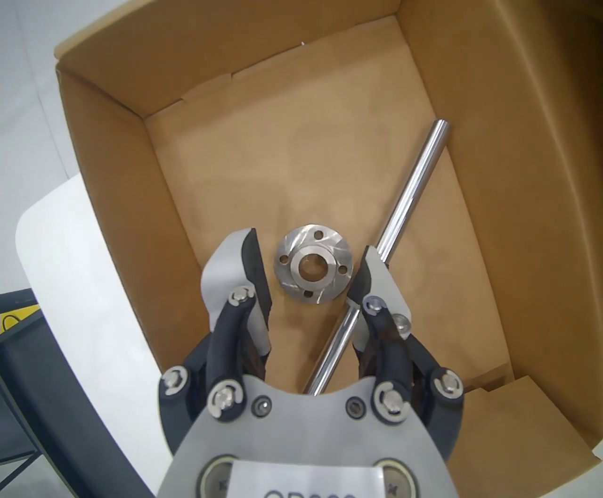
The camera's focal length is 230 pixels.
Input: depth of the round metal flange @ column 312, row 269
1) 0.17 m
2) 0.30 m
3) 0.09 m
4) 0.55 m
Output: 1) 0.17 m
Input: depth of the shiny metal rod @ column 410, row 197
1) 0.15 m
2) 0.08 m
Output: 1) 0.15 m
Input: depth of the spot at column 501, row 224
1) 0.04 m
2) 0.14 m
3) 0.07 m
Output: 2) 0.14 m
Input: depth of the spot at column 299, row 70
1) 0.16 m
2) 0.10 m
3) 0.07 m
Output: 1) 0.16 m
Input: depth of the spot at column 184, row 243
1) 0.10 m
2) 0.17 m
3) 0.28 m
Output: 2) 0.17 m
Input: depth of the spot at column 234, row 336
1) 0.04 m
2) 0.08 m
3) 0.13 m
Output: 2) 0.08 m
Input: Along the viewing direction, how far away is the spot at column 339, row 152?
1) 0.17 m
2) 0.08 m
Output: 1) 0.17 m
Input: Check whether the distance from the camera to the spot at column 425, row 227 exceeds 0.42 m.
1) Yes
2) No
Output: 2) No
